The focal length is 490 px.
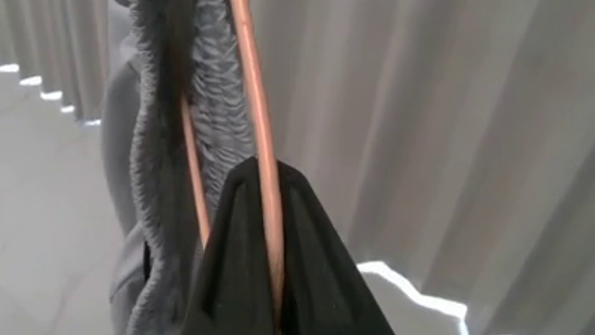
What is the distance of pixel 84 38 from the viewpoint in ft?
6.184

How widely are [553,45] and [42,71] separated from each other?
6.701ft

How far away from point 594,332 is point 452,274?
1.140 ft

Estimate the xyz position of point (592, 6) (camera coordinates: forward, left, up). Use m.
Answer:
(0.998, -0.540, 0.297)

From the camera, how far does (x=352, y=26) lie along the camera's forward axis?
4.252 feet

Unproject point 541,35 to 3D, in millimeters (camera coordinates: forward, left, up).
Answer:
(1064, -483, 264)

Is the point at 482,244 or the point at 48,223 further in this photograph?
the point at 48,223

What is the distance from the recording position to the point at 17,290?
1313mm

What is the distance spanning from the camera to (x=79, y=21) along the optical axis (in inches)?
73.00

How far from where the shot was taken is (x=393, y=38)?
4.068 feet

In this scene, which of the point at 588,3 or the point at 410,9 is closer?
the point at 588,3

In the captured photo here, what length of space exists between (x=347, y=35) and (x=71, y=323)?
3.567 feet

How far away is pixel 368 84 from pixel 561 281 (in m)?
0.669

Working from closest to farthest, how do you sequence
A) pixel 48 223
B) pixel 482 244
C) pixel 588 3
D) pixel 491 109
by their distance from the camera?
pixel 588 3 < pixel 491 109 < pixel 482 244 < pixel 48 223

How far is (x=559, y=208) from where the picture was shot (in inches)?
45.55

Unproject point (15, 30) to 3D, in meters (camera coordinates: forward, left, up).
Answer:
(2.204, 1.371, 0.673)

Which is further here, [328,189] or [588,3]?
[328,189]

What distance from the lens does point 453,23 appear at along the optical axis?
1.157 meters

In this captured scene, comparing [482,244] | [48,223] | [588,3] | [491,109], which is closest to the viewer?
[588,3]

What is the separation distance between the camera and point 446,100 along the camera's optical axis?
48.83 inches

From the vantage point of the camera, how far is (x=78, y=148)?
6.381 feet

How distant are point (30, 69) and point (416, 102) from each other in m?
1.952

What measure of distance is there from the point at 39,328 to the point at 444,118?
47.24 inches
